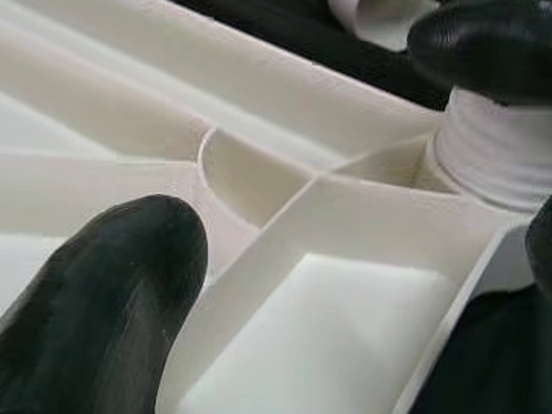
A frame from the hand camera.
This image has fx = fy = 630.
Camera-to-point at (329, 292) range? Roughly 6.9 inches from the viewpoint.
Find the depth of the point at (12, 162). 7.0 inches or so.
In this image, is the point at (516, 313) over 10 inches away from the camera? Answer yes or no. No
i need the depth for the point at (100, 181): The camera is 7.2 inches from the point at (100, 181).
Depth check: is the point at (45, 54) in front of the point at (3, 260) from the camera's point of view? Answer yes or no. No
